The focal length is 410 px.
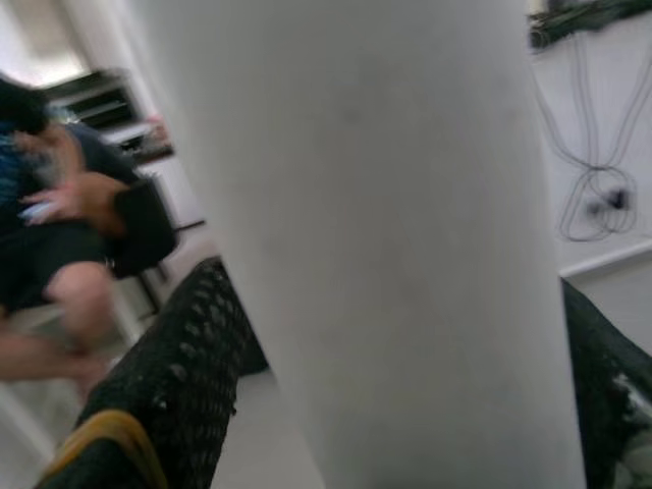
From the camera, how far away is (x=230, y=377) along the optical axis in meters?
0.07

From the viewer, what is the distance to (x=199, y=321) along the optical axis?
0.228ft

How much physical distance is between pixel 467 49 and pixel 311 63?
18 millimetres

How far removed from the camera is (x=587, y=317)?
0.219ft

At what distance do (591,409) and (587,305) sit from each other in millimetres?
17

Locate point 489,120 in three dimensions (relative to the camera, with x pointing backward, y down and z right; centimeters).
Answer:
(-4.9, -1.4, 1.9)

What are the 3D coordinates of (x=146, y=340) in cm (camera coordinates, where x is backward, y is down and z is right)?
(-6.6, 1.6, -2.9)

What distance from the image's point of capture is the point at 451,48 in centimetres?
4.6

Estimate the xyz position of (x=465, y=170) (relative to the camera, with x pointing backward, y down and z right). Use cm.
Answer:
(-5.0, -0.8, 1.7)

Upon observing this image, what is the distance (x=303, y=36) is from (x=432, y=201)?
0.079ft

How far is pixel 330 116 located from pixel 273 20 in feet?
0.04

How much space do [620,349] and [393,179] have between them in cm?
4.4

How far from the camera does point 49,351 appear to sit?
89.6 cm

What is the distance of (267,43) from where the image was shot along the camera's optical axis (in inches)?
1.80

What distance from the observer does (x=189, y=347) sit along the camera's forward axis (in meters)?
0.07

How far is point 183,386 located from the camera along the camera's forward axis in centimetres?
6.2

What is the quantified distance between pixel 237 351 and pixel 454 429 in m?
0.04

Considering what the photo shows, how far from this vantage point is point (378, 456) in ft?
0.20
